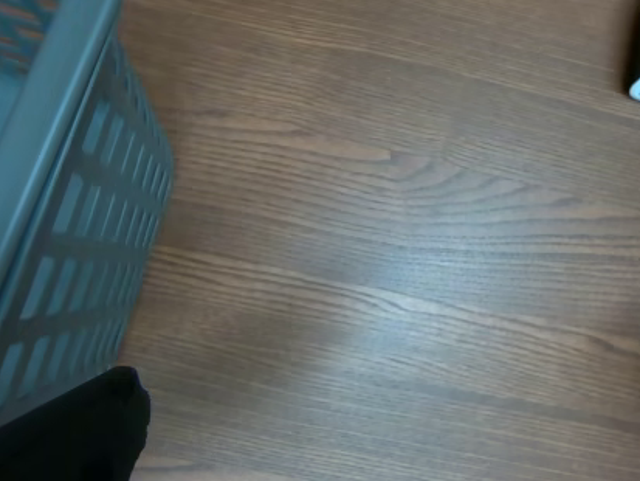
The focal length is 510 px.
| the grey plastic lattice basket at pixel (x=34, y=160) horizontal side vs hand | left |
| required vertical fingertip shift to the grey plastic lattice basket, wrist frame | up by 0.7in |
